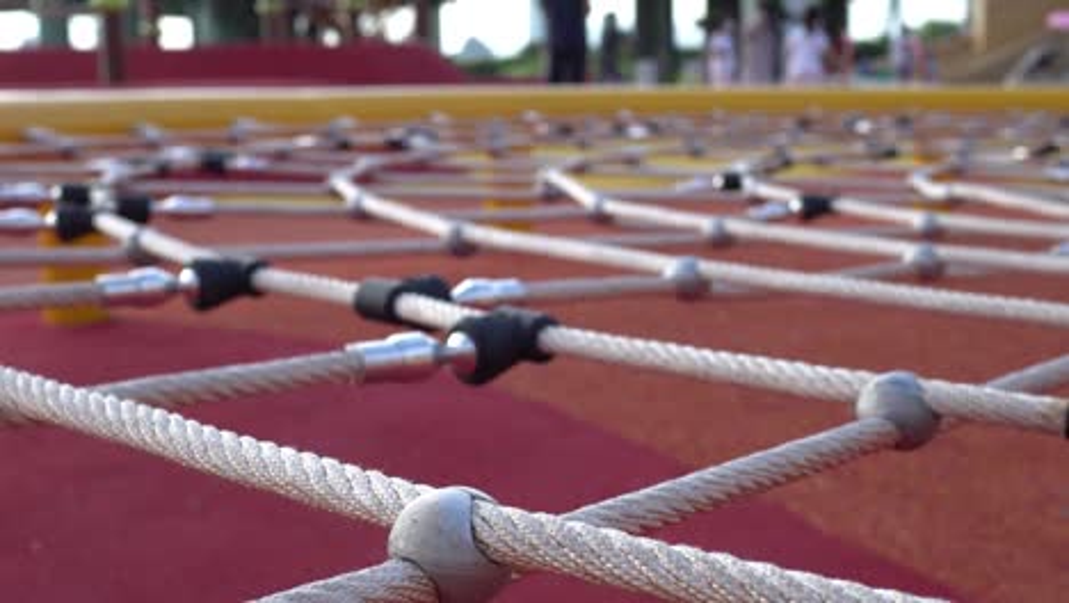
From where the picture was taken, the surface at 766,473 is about 96.9 cm away.
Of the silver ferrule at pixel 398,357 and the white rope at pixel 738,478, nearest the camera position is the white rope.
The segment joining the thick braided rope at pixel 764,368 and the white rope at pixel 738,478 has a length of 16.8 cm.
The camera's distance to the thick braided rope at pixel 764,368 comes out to 111.7 cm.
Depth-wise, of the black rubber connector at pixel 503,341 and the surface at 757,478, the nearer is the surface at 757,478.
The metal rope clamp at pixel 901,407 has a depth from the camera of 104.8 cm.
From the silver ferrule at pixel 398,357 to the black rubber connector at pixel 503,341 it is 6.2 cm.
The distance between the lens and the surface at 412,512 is 85.5 cm.
